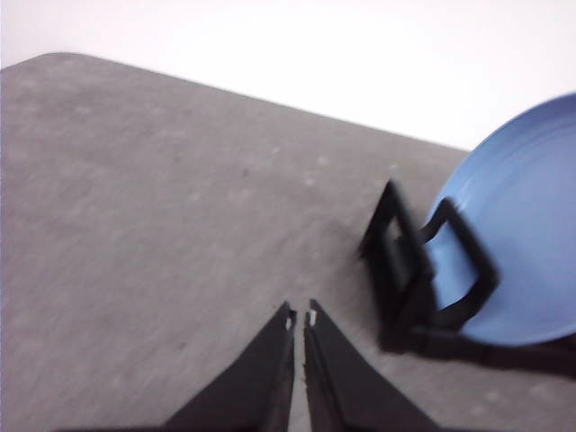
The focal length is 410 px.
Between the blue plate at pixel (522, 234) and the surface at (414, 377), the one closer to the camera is the surface at (414, 377).
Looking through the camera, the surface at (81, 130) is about 45.9 centimeters away.
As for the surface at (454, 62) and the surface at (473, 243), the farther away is the surface at (454, 62).
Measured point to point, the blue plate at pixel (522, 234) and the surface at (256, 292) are 21.7 centimeters apart.
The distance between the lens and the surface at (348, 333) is 30.2 centimeters.
